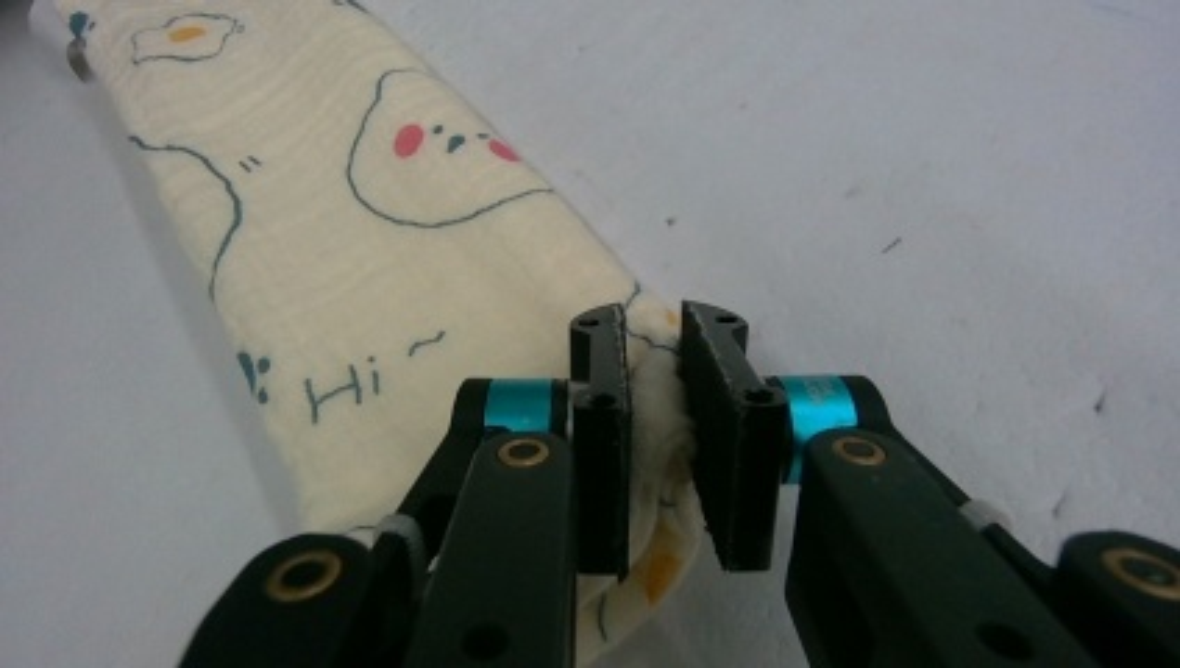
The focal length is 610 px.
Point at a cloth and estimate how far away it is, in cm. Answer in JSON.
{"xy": [399, 263], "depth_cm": 12.6}
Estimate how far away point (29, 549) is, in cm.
13.1
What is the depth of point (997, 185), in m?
0.118
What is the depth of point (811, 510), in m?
0.067
